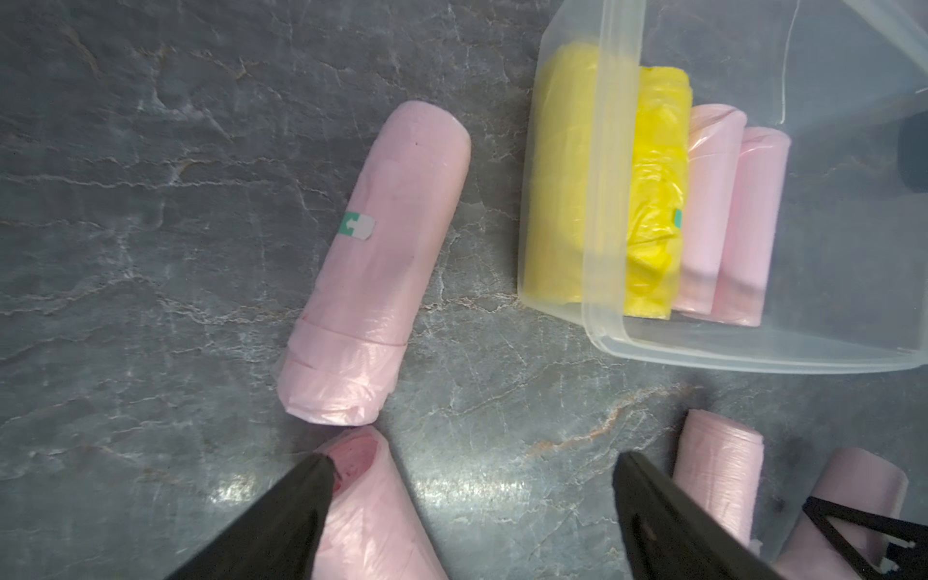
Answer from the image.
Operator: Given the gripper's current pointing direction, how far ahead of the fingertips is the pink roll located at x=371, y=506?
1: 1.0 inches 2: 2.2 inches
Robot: 1
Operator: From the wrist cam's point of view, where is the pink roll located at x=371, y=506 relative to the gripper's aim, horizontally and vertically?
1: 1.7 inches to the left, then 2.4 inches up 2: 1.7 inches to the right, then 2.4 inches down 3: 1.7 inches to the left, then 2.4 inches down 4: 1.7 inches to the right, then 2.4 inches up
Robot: 3
